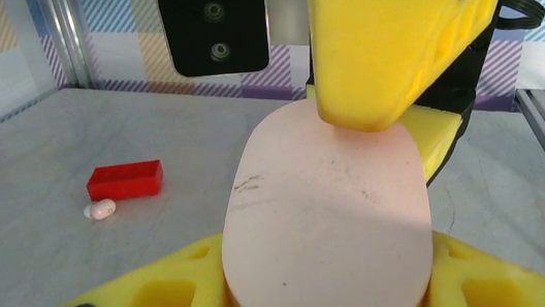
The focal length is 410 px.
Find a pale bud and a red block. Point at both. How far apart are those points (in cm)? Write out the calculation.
Pale bud: at (100, 211), depth ≈ 37.0 cm
Red block: at (125, 179), depth ≈ 39.5 cm
Offset across the image ≈ 2.8 cm
Depth offset = 39.5 − 37.0 = 2.5 cm
Total distance = √(offset across the image² + depth offset²) = √(2.8² + 2.5²) = 3.8 cm
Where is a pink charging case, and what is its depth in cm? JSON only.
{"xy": [328, 220], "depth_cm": 7.5}
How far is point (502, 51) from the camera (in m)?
0.598
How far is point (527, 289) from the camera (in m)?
0.065
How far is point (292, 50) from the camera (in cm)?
65.2
